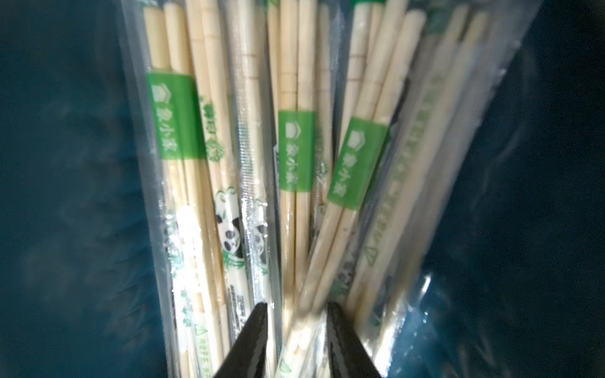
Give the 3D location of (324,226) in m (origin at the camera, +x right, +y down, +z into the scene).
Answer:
(0.010, 0.012, 0.076)

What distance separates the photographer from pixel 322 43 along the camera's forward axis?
0.218 ft

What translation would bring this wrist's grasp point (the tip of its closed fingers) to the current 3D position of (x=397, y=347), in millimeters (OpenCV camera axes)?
(48, 19, 6)

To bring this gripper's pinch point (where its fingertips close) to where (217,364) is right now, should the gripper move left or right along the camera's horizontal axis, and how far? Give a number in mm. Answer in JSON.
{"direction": "left", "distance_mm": 43}

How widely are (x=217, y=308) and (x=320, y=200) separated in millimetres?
74

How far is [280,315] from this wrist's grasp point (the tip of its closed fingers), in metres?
0.010

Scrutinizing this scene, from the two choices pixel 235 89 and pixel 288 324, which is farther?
pixel 288 324

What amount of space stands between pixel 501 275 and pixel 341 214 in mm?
55

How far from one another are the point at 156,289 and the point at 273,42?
134mm

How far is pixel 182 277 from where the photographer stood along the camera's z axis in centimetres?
10.2

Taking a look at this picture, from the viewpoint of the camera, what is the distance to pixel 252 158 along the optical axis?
7.9cm

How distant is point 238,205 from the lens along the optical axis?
84mm

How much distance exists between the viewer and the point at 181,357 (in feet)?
0.394

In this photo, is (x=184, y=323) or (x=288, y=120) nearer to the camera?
(x=288, y=120)

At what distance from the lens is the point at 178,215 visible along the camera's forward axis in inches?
3.50

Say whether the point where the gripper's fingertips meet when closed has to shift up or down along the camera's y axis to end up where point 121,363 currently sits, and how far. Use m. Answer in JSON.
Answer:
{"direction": "down", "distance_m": 0.035}

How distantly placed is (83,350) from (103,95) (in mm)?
101

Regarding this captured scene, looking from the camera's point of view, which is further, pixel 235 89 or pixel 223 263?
pixel 223 263

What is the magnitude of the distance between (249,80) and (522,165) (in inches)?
3.54

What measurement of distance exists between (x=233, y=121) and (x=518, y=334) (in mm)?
108

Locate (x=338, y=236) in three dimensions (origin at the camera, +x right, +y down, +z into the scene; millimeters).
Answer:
(15, 15, 76)

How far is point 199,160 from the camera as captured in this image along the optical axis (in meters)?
0.082

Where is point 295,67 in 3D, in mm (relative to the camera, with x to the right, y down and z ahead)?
(0, -36, 68)

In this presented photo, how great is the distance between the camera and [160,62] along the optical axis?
7.1 centimetres

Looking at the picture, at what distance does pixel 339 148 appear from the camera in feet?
0.241
